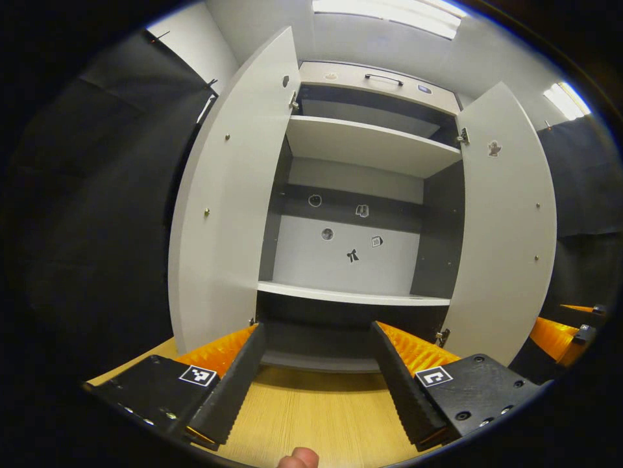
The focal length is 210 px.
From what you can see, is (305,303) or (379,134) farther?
(305,303)

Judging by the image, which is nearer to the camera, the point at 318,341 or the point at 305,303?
the point at 318,341

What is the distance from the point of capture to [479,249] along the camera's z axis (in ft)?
1.012

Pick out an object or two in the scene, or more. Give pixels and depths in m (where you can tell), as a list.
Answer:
- shoe cabinet (358, 195): 0.633 m
- dark handle (383, 79)
- wooden floor (313, 416)

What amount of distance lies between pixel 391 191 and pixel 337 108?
0.347 m

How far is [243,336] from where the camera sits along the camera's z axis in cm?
12.5

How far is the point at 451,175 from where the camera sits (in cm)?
44.7

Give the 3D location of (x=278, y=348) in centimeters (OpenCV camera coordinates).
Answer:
(-8.4, 30.8, 42.1)

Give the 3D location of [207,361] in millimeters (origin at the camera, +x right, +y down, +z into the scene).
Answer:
(-59, 79, 83)

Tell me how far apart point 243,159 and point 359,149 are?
0.367m

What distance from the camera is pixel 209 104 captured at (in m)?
0.781

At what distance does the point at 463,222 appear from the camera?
0.384 m

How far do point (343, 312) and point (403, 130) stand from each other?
69.3 cm

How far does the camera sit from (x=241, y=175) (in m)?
0.243

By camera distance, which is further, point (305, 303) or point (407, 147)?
point (305, 303)

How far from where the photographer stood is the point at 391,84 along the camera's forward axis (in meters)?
0.374

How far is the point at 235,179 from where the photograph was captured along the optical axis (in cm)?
22.7

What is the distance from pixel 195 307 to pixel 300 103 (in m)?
0.597
